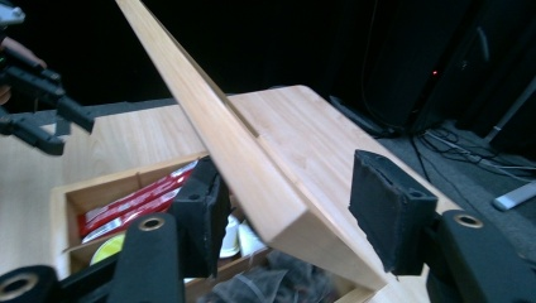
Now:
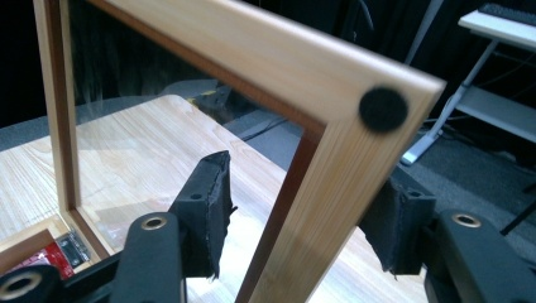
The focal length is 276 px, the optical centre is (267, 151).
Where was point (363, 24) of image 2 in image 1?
[477, 54]
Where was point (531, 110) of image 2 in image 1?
out of view
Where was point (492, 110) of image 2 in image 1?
out of view
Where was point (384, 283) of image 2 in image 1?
hidden
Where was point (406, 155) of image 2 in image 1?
[501, 199]
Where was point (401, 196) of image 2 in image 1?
on the gripper
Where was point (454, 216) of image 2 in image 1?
on the gripper
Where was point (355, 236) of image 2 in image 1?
hidden
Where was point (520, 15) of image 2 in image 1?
out of view
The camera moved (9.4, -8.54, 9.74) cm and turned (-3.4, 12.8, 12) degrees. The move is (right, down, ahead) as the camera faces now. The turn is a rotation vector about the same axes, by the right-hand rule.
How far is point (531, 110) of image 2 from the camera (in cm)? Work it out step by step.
Same point in image 1: out of view, so can't triangulate
Depth by eye ~ 151.2 cm
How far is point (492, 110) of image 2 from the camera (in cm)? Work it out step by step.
Same point in image 1: out of view, so can't triangulate
Depth by eye ~ 150.7 cm
